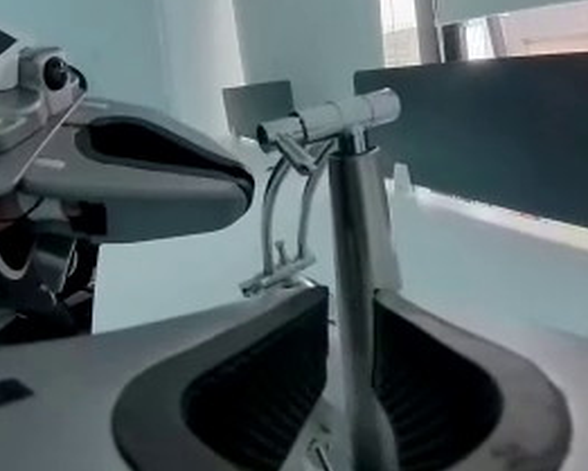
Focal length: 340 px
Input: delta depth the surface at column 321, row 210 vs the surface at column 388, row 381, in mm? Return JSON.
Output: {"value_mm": 571}
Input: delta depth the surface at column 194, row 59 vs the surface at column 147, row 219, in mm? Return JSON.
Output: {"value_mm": 1596}
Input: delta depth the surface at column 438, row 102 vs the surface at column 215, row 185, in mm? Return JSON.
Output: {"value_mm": 352}
